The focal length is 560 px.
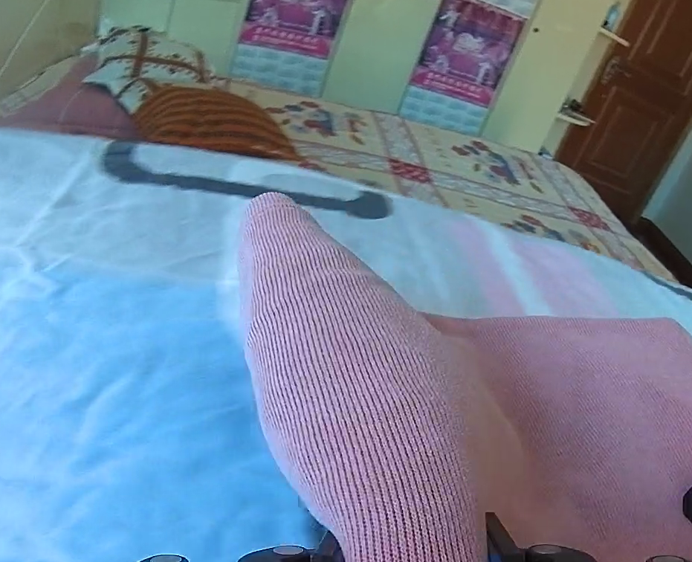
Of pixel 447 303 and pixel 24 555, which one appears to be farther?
pixel 447 303

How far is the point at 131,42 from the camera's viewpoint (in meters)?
1.380

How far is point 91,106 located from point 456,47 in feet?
5.278

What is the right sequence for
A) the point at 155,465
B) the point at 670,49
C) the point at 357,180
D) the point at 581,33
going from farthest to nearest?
the point at 670,49 > the point at 581,33 > the point at 357,180 > the point at 155,465

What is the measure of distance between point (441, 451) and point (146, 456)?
0.492ft

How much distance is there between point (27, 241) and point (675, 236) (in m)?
3.721

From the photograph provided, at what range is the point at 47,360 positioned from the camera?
0.254m

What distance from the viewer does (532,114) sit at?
247.0 cm

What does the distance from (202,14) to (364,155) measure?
1.127 metres

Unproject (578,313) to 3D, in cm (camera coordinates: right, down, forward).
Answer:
(19.8, 2.3, 44.8)

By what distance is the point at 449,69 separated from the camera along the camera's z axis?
2.305m

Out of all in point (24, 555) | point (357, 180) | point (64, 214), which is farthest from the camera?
point (357, 180)

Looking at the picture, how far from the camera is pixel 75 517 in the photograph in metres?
0.193

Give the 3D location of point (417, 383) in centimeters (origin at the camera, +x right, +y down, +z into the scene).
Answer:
(2.0, 2.9, 15.5)

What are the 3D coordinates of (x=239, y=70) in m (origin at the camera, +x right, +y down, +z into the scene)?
(-0.454, -0.887, 2.179)

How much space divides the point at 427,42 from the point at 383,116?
0.622 m

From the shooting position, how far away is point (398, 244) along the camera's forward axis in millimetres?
446

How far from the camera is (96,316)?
0.289 meters

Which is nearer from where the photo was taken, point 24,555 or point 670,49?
point 24,555

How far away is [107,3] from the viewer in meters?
1.922

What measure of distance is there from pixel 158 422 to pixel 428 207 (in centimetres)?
35.2

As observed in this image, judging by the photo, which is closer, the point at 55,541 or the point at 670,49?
the point at 55,541

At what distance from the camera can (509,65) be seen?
2314mm
